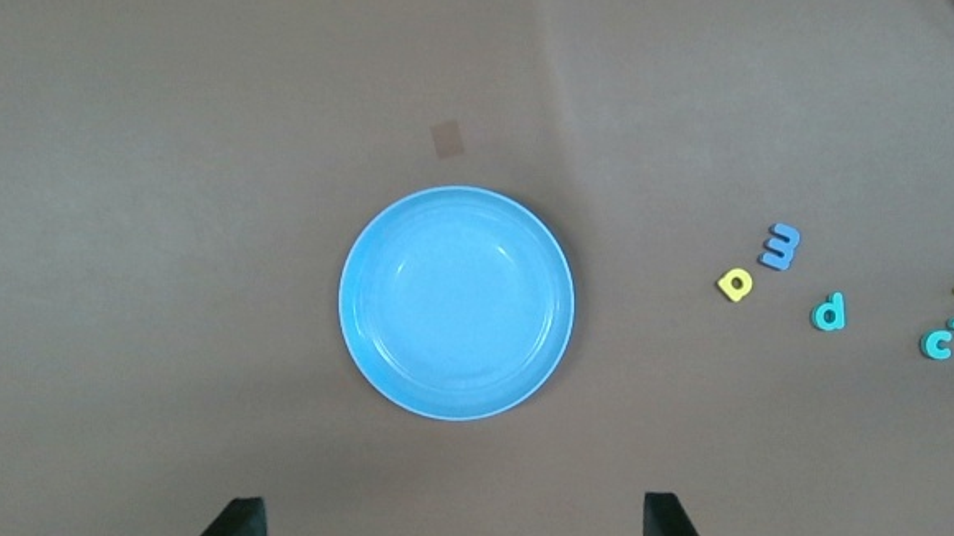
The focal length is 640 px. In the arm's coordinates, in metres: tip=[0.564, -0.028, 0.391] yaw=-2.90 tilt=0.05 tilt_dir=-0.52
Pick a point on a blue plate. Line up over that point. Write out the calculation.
Blue plate: at (454, 283)
Where the gripper would land: (503, 313)
Gap right in the image ≈ -0.041 m
Gap up in the image ≈ 0.027 m
Image right, in the arm's axes = (cos(yaw), sin(yaw)) = (cos(-2.90), sin(-2.90)) = (-0.971, -0.239)
Image up, in the arm's axes = (-sin(yaw), cos(yaw)) = (0.239, -0.971)
Move = gap right · image right + gap up · image up = -0.041 · (-0.971, -0.239) + 0.027 · (0.239, -0.971) = (0.046, -0.016) m
New position = tip + move = (0.564, -0.028) + (0.046, -0.016) = (0.610, -0.044) m
Distance to move = √(0.046² + (-0.016)²) = 0.049 m
Lined up to begin with (within 0.02 m)? 0.049 ≥ 0.02, so no
